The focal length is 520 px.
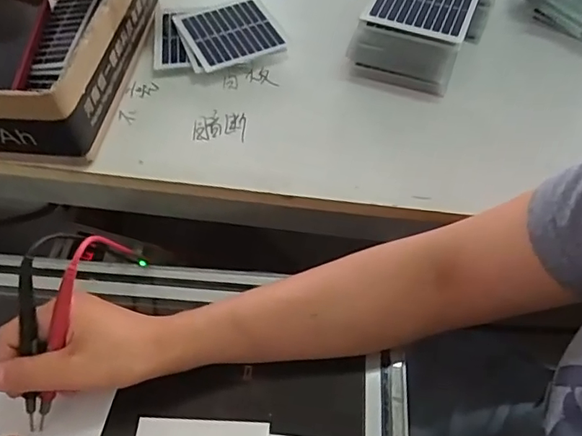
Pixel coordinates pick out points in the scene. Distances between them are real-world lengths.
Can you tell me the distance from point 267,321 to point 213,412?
3.71 inches

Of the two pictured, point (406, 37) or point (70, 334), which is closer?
point (70, 334)

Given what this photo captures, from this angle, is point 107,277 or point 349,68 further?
point 349,68

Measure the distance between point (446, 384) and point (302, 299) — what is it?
11.22 inches

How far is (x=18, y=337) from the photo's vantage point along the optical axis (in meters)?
0.343

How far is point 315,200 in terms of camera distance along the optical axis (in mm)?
416

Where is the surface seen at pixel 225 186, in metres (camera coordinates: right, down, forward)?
(-0.052, -0.025, 0.419)

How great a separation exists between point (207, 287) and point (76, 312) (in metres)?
0.112

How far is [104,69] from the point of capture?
0.437 metres

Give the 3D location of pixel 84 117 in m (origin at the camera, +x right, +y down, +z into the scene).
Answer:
(-0.161, -0.078, 0.414)

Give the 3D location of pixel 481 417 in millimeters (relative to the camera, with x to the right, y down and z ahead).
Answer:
(191, 201, 518)

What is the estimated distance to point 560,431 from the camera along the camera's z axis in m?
0.268

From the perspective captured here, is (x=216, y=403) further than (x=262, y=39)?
No

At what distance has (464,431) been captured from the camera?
52.5 centimetres

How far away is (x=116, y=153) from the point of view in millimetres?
438

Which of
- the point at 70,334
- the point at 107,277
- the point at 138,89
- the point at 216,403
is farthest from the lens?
the point at 138,89

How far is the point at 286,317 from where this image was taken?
1.181 ft

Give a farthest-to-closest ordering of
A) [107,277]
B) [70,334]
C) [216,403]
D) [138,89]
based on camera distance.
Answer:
[138,89] > [107,277] > [216,403] > [70,334]

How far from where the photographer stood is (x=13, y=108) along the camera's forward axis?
0.379m

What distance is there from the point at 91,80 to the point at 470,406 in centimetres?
48.4

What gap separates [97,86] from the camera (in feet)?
1.399

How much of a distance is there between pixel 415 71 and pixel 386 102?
0.036m

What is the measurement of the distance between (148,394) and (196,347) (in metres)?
0.070
